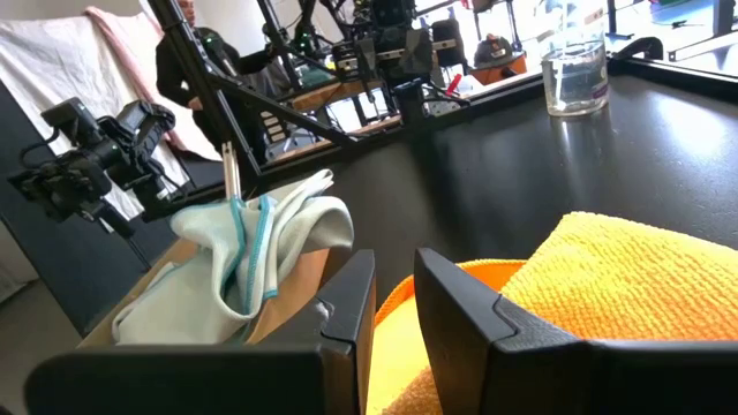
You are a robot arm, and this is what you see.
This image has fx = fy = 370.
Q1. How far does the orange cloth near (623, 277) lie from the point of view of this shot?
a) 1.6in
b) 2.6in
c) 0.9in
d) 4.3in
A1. d

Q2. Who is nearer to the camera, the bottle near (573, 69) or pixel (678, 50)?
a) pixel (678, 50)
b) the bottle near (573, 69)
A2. b

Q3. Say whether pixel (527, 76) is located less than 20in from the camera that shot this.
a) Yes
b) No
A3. b

